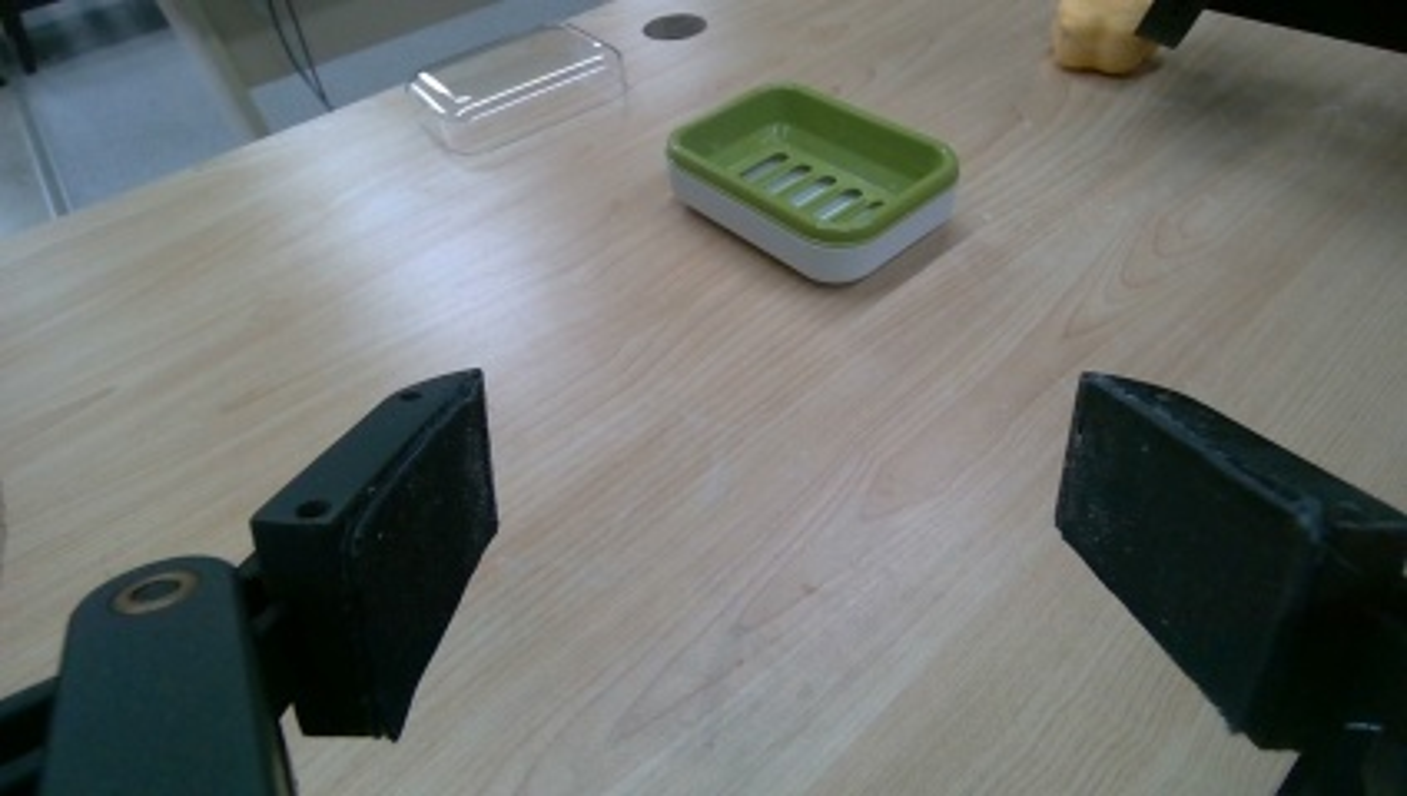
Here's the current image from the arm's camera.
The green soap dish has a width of 14.1 centimetres.
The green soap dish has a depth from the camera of 38.0 centimetres.
